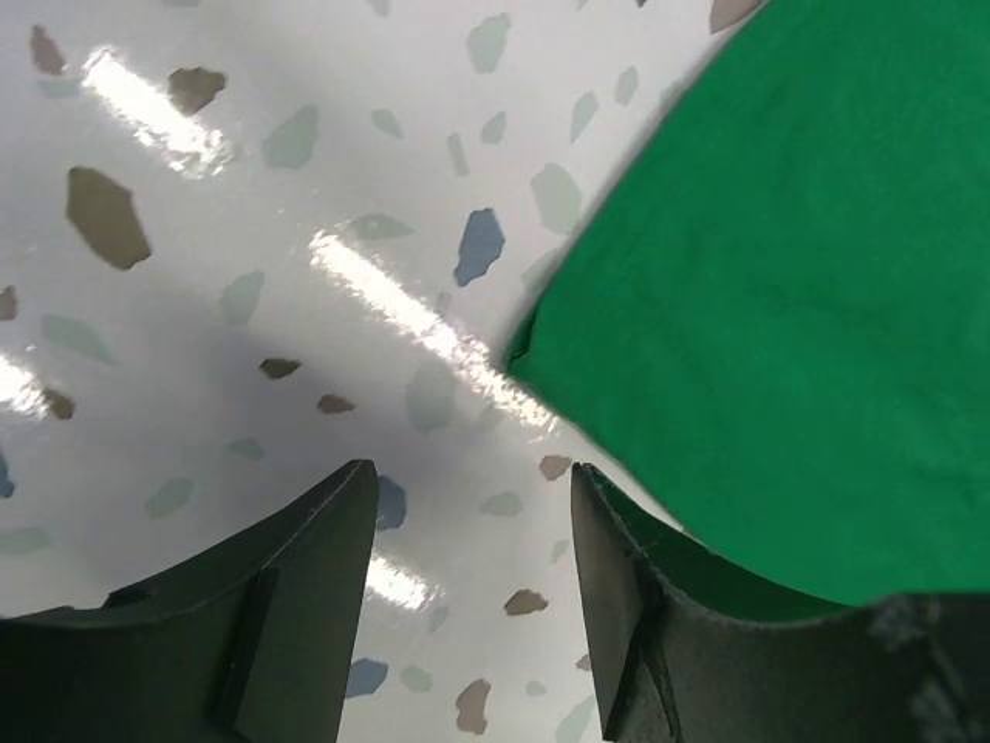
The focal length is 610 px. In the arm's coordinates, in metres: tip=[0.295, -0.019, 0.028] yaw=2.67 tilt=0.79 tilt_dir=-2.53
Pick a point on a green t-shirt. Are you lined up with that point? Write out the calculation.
Green t-shirt: at (761, 325)
Where the gripper would land if it went straight down: (441, 453)
Offset right in the picture ~ 0.120 m
Offset up in the picture ~ 0.032 m
Picture right, in the arm's axes = (cos(yaw), sin(yaw)) = (cos(2.67), sin(2.67)) = (-0.891, 0.454)
Picture up, in the arm's axes = (-sin(yaw), cos(yaw)) = (-0.454, -0.891)
Move = offset right * picture right + offset up * picture up = 0.120 * (-0.891, 0.454) + 0.032 * (-0.454, -0.891) = (-0.121, 0.026) m
Goal = tip + move = (0.295, -0.019) + (-0.121, 0.026) = (0.174, 0.007) m
Distance to move = sqrt((-0.121)**2 + 0.026**2) = 0.124 m
Lined up (within 0.02 m)? 0.124 >= 0.02, so no
